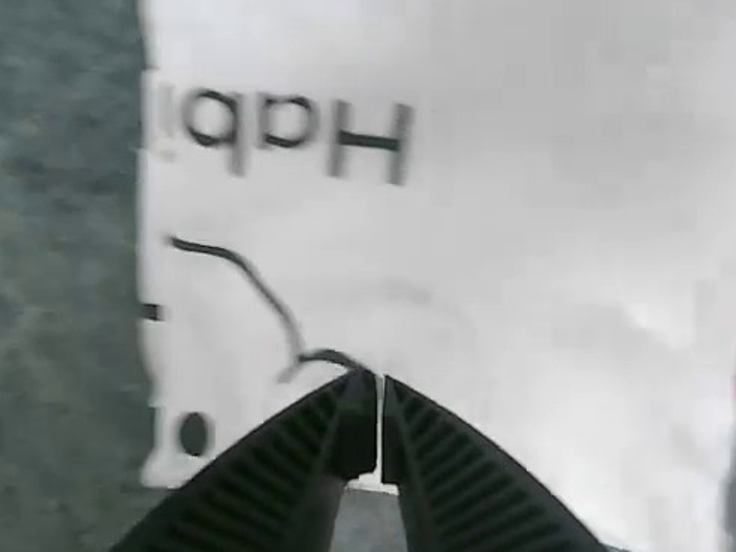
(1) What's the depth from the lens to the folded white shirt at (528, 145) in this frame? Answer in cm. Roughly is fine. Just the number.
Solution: 18
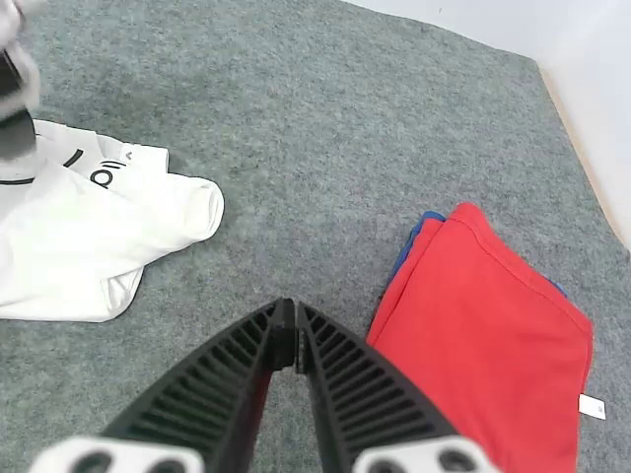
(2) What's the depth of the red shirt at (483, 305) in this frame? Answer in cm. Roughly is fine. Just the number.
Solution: 33
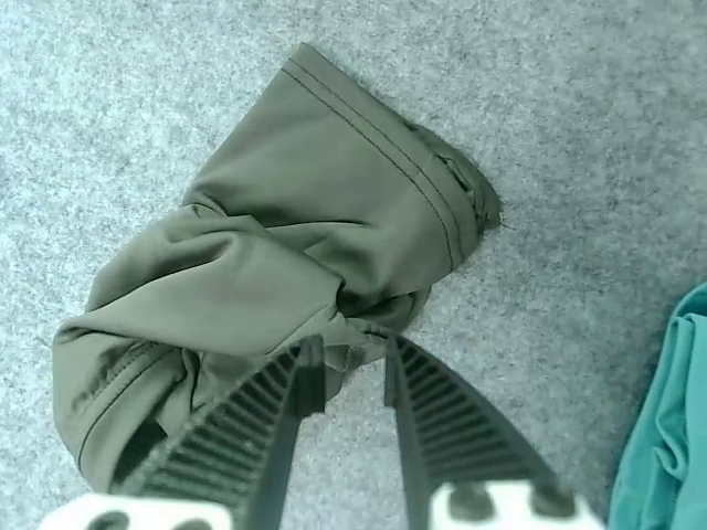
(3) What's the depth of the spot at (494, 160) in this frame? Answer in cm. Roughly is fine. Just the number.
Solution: 24
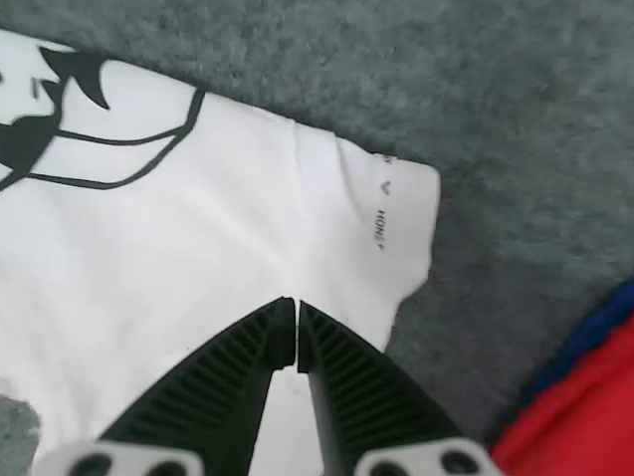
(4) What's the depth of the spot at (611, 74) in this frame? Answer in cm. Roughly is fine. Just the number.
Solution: 25
